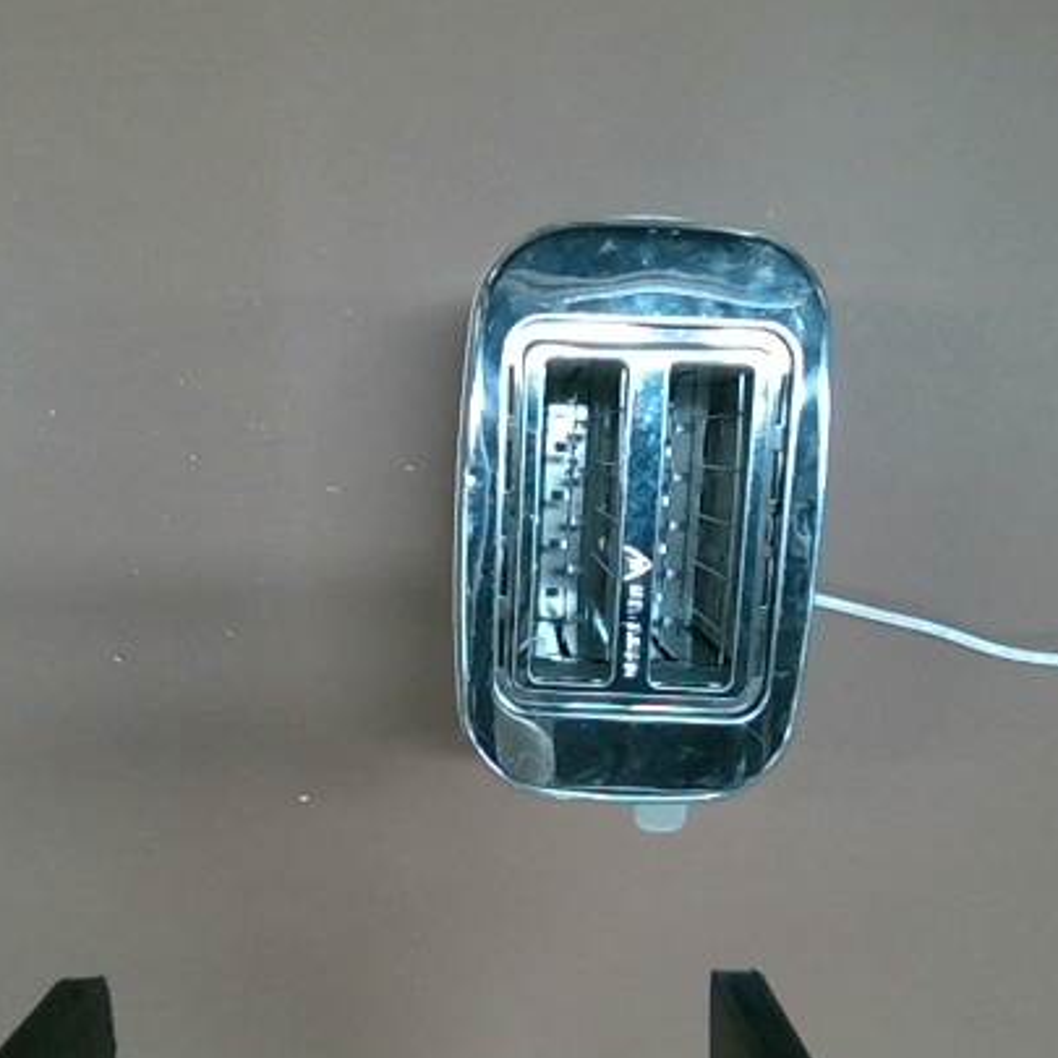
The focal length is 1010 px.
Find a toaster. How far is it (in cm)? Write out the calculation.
Pixel: (643, 390)
Edges: (623, 801), (656, 220)
Size in pixels = √((656 - 623)² + (801 - 220)²) = 582 px
Physical size ≈ 24.8 cm
Depth = focal length × physical size / size in pixels = 1010 × 24.8 / 582 = 43.0 cm
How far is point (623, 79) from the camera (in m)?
0.562
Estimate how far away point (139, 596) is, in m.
0.623
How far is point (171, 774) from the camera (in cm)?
64.3
